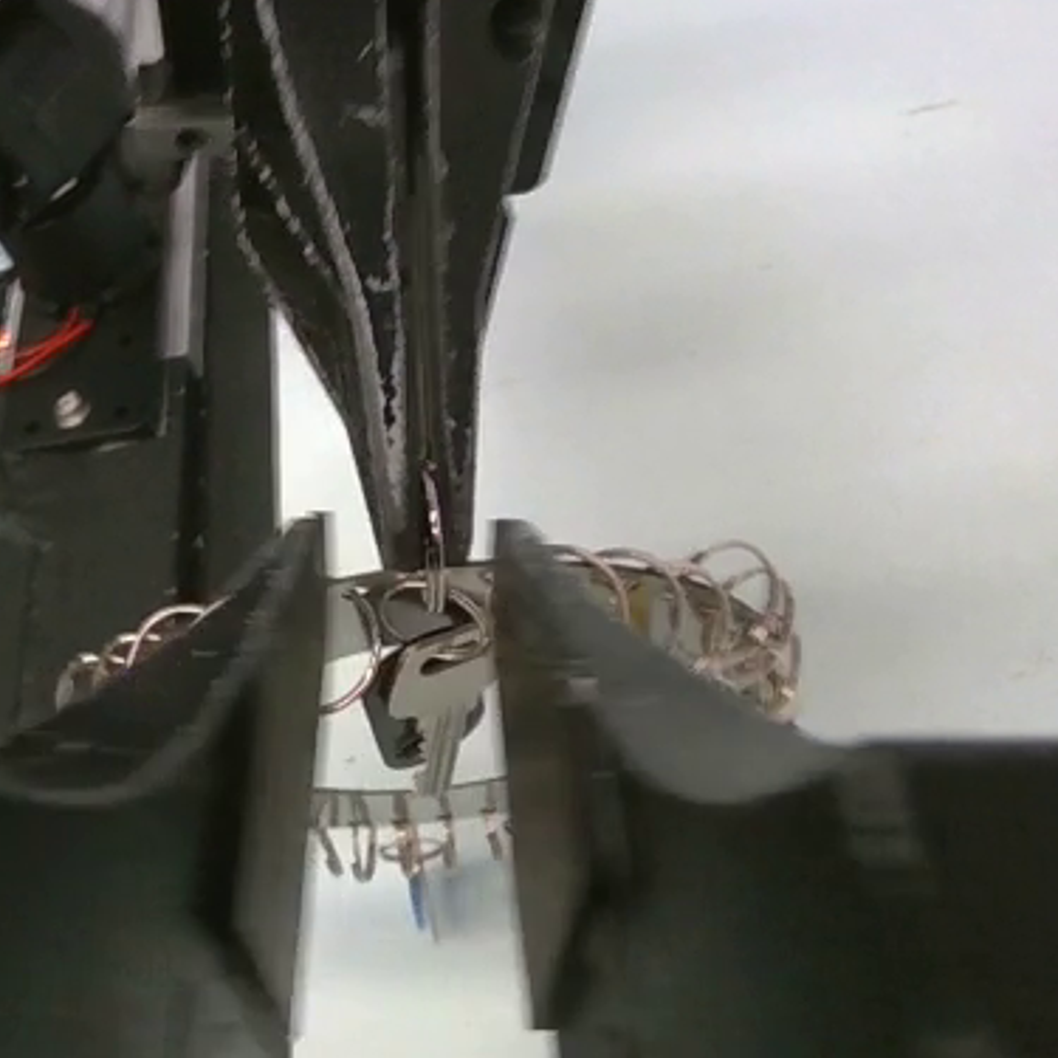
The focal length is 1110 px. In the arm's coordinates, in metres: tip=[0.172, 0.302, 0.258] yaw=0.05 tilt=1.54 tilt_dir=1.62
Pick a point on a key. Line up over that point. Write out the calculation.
Key: pixel (441, 678)
Going straight down, the gripper lands at: (444, 648)
Offset right in the picture ≈ -0.002 m
Offset up in the picture ≈ -0.001 m
Picture right, in the arm's axes = (cos(yaw), sin(yaw)) = (cos(0.05), sin(0.05)) = (0.999, 0.050)
Picture up, in the arm's axes = (-sin(yaw), cos(yaw)) = (-0.050, 0.999)
Move = offset right × picture right + offset up × picture up = -0.002 × (0.999, 0.050) + (-0.001) × (-0.050, 0.999) = (-0.002, -0.001) m
Target = tip + move = (0.172, 0.302) + (-0.002, -0.001) = (0.170, 0.301) m
Distance to move = √((-0.002)² + (-0.001)²) = 0.002 m
Lined up before moving (within 0.02 m)? 0.002 < 0.02, so yes
